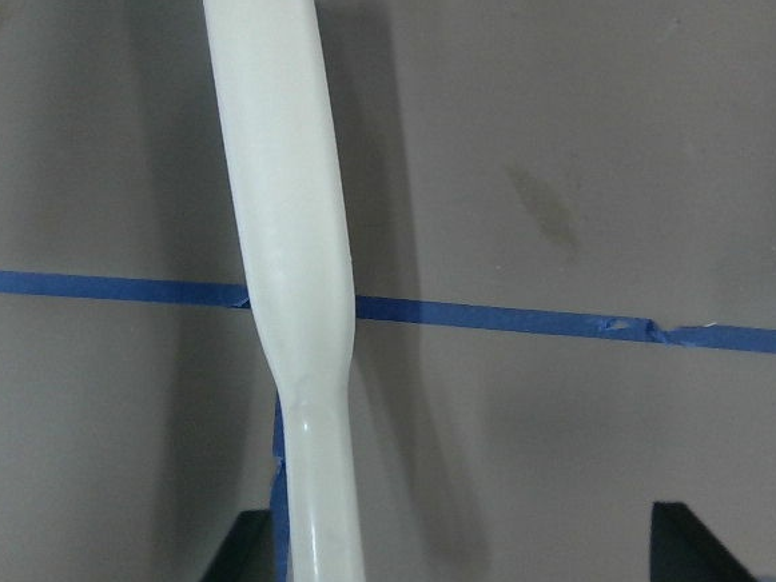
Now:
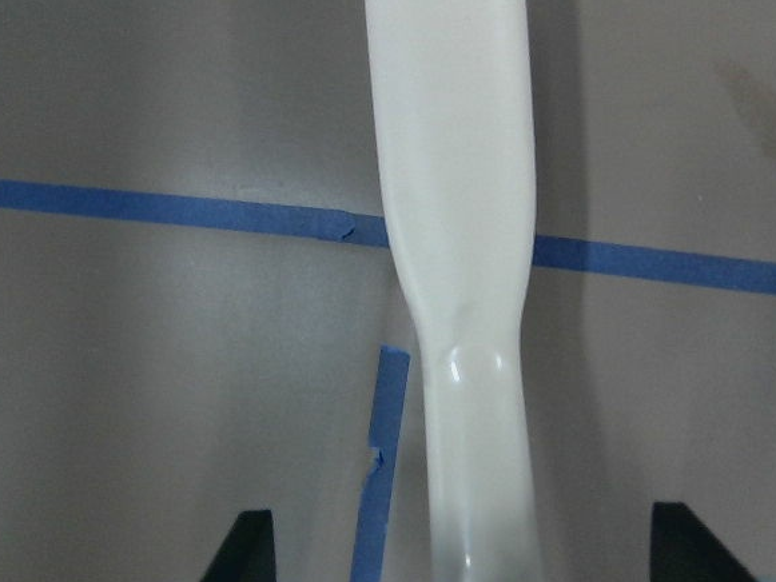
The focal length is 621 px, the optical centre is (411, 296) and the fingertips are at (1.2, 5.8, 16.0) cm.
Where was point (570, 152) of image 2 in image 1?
[405, 236]
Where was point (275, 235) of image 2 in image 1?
[192, 305]
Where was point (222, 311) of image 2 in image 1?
[157, 365]
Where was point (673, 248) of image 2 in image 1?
[482, 304]
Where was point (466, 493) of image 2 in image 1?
[312, 513]
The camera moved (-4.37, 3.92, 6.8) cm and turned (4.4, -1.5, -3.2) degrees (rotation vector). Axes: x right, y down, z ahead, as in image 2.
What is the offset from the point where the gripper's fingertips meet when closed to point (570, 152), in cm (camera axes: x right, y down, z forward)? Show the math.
Match in image 1: (405, 236)
Lens distortion: small
Corrected for the turn = (405, 236) rotated by (-4.4, 1.5, 3.2) degrees = (423, 284)
Shift in x = 423 − 570 = -147 px
Pixels from centre = 423 − 411 = 12 px
Depth = (focal length × move right − pixels from centre × move ahead) ÷ shift = (621 × (-4.37) − 12 × 6.8) ÷ (-147) = (-2713.77 − 81.6) ÷ (-147) = -2795.37 ÷ (-147) = 19.0 cm
Right of the camera = (x − centre x) × depth ÷ focal length = (570 − 411) × 19.0 ÷ 621 = 4.9 cm
Down from the camera = (y − centre y) × depth ÷ focal length = (152 − 296) × 19.0 ÷ 621 = -4.4 cm
Offset = (right, down, depth) − fingertips = (4.9, -4.4, 19.0) − (1.2, 5.8, 16.0) = (3.7, -10.2, 3.0) cm
Would the fingertips close on that exact spot? no
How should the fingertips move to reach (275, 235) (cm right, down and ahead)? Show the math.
Match in image 1: (192, 305)
Lens distortion: small
Corrected for the turn = (192, 305) rotated by (-4.4, 1.5, 3.2) degrees = (208, 341)
Shift in y = 341 − 235 = 106 px
Pixels from centre = 341 − 296 = 45 px
Depth = (focal length × move down − pixels from centre × move ahead) ÷ shift = (621 × 3.92 − 45 × 6.8) ÷ 106 = (2434.32 − 306) ÷ 106 = 2128.32 ÷ 106 = 20.1 cm
Right of the camera = (x − centre x) × depth ÷ focal length = (275 − 411) × 20.1 ÷ 621 = -4.4 cm
Down from the camera = (y − centre y) × depth ÷ focal length = (235 − 296) × 20.1 ÷ 621 = -2.0 cm
Offset = (right, down, depth) − fingertips = (-4.4, -2.0, 20.1) − (1.2, 5.8, 16.0) = (-5.6, -7.8, 4.1) cm
Would the fingertips close on that exact spot? no
